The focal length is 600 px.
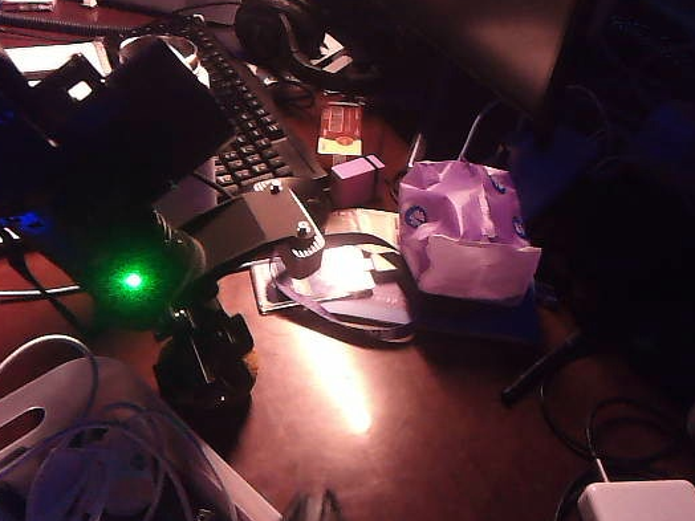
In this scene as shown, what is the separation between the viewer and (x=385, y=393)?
1.576 feet

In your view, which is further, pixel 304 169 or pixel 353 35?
pixel 353 35

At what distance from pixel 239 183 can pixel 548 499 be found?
1.323 feet

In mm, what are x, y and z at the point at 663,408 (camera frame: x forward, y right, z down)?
(491, 262, 123)

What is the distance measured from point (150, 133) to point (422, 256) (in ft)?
0.93

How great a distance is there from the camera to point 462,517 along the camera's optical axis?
40.7cm

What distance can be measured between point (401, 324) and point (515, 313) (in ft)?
0.36

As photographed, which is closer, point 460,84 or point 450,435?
point 450,435

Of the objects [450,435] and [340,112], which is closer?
[450,435]

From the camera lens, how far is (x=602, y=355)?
1.737 feet

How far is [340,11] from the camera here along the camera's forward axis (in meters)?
0.90

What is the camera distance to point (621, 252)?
634mm

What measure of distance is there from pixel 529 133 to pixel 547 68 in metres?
0.16

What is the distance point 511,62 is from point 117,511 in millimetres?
486

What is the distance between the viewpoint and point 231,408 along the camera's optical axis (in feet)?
1.50

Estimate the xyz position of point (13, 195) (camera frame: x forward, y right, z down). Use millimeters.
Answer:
(268, -144, -28)

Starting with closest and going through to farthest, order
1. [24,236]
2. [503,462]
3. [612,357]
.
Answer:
[24,236], [503,462], [612,357]

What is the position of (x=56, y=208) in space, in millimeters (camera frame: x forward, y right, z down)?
(285, -134, -24)

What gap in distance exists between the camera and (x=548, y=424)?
470 mm

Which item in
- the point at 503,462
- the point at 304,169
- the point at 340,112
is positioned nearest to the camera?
the point at 503,462

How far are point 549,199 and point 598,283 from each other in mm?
121

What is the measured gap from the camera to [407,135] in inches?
30.68

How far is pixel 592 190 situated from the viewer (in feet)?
2.36
